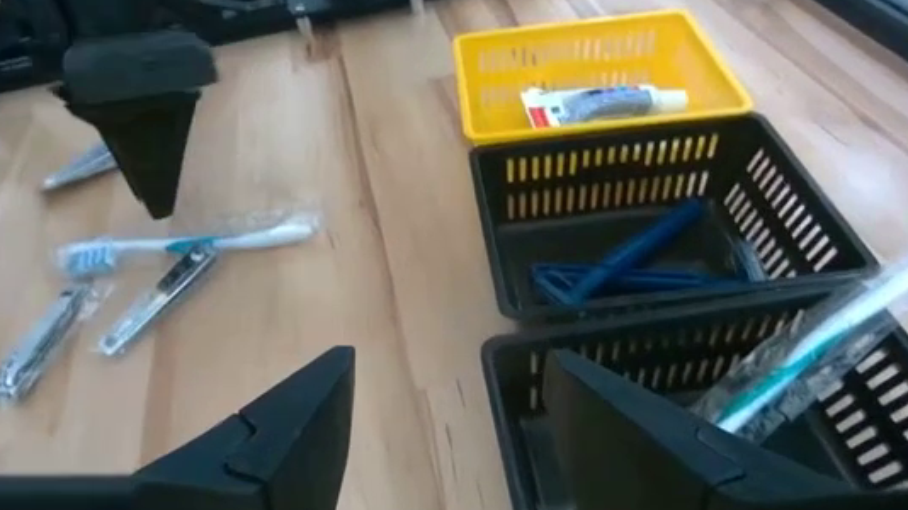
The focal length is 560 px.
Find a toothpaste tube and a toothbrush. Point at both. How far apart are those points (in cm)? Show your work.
Toothpaste tube: pixel (561, 107), depth ≈ 34.2 cm
Toothbrush: pixel (85, 259), depth ≈ 34.6 cm
Offset across the image ≈ 31.2 cm
Depth offset = 34.6 - 34.2 = 0.4 cm
Straight-line distance = √(offset across the image² + depth offset²) = √(31.2² + 0.4²) = 31.2 cm
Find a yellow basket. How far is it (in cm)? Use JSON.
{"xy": [645, 48], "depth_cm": 37.0}
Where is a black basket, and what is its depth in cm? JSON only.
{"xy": [577, 191], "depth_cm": 31.4}
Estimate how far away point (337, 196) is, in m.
0.365
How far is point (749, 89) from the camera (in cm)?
38.6
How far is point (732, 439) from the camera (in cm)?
6.8
